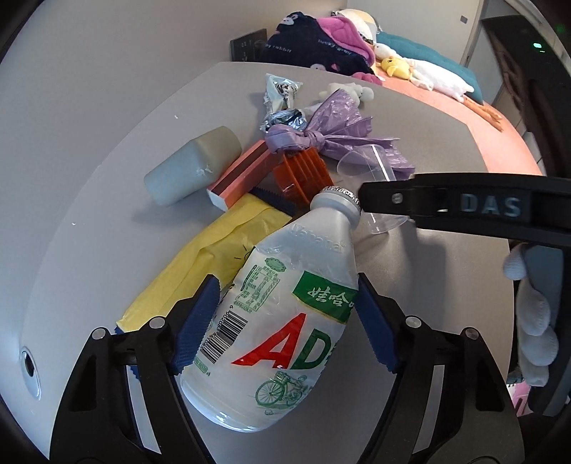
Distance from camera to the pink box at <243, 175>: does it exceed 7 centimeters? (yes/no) Yes
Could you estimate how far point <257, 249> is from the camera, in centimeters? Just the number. 10.9
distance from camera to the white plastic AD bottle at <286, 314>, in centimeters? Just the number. 9.0
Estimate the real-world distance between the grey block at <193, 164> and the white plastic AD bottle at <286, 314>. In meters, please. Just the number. 0.107
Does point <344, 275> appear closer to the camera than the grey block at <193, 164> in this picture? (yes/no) Yes
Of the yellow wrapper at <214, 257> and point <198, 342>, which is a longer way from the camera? yellow wrapper at <214, 257>
